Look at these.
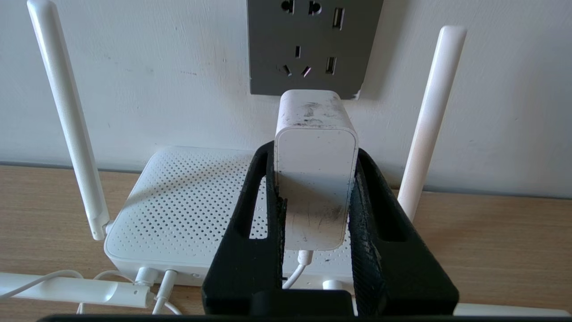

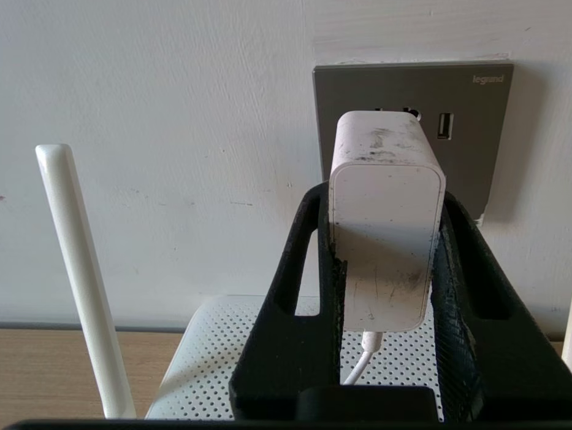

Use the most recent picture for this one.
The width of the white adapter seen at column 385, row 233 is 29 mm.
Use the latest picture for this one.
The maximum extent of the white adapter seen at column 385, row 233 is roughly 71 mm.
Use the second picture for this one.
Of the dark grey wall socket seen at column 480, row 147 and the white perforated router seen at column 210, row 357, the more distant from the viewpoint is the white perforated router.
